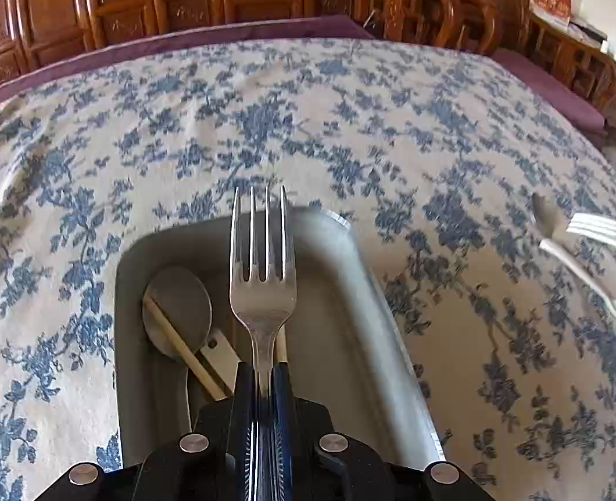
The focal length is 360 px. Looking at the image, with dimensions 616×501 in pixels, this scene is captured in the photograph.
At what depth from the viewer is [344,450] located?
0.074 metres

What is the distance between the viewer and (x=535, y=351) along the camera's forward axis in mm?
207

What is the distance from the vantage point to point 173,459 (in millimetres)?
66

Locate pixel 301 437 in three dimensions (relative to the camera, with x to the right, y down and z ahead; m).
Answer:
(-0.001, 0.046, 0.080)

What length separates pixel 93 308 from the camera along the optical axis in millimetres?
201

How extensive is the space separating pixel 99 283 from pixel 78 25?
1171 millimetres

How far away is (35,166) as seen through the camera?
29.7cm

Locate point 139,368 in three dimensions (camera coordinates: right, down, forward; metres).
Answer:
(-0.083, 0.058, 0.155)

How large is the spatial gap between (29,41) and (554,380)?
1.501 metres

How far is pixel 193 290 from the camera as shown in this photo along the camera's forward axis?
0.188 meters

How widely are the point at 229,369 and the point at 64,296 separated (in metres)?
0.138

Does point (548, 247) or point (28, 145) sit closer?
point (548, 247)

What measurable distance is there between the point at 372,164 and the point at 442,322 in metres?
0.161

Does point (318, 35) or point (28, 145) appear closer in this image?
point (28, 145)

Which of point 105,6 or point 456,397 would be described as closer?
point 456,397

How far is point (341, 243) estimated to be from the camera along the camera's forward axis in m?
0.193

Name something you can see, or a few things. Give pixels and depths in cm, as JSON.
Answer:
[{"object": "round metal spoon bowl", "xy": [177, 311], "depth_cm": 18.5}, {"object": "grey tray", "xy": [357, 308], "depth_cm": 19.2}, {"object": "chopstick", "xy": [183, 349], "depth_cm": 16.9}]

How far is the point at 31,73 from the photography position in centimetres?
81.9
